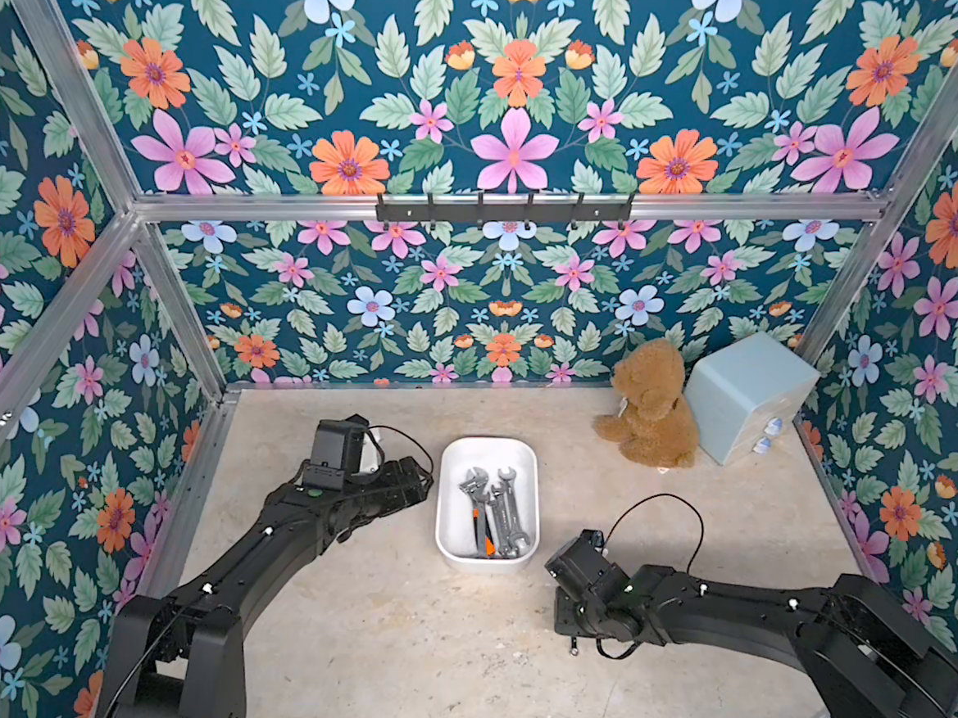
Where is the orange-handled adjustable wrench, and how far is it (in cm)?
(474, 482), 106.1 cm
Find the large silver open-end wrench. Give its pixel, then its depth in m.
(516, 540), 0.986 m
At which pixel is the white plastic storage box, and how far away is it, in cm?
(454, 507), 104.3 cm
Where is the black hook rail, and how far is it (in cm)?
(478, 211), 94.0 cm
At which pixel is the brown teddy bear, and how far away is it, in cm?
(654, 425), 103.7 cm
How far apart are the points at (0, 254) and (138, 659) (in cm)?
56.7
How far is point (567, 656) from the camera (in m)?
0.884
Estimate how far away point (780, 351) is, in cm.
106.9
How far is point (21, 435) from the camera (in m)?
0.758
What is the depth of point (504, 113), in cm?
85.9
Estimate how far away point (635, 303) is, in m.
1.120
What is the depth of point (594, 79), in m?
0.822
